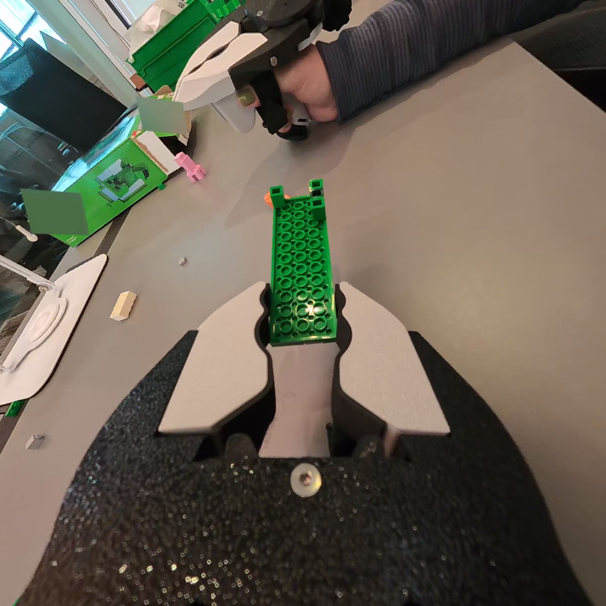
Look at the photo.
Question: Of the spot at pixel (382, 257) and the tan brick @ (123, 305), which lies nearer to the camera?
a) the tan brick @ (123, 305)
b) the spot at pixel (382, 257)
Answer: b)

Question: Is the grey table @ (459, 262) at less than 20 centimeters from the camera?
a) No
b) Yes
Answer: b)

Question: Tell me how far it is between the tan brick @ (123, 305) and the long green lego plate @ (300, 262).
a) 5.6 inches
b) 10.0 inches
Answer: b)

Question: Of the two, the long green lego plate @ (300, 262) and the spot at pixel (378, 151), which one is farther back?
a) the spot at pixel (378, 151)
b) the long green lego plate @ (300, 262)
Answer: a)

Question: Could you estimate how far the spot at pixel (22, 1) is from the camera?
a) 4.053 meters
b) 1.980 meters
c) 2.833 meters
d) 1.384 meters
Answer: c)

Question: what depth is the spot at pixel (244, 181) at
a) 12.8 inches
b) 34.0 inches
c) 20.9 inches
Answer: a)

